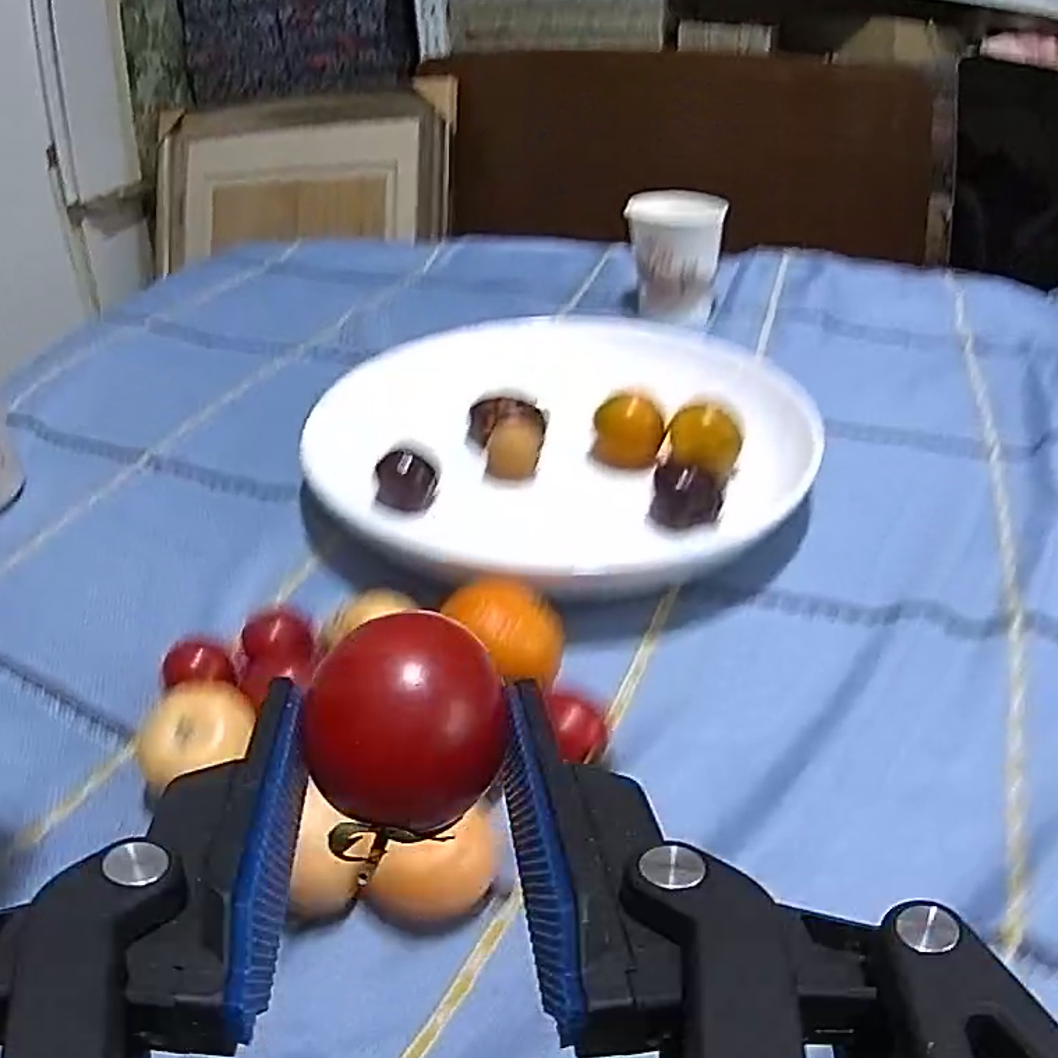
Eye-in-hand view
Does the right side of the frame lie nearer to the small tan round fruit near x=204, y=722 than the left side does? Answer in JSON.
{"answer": "no"}
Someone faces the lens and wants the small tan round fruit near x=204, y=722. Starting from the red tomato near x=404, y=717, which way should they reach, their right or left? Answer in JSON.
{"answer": "right"}
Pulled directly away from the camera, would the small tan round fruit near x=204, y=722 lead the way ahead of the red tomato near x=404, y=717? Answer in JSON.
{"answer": "yes"}
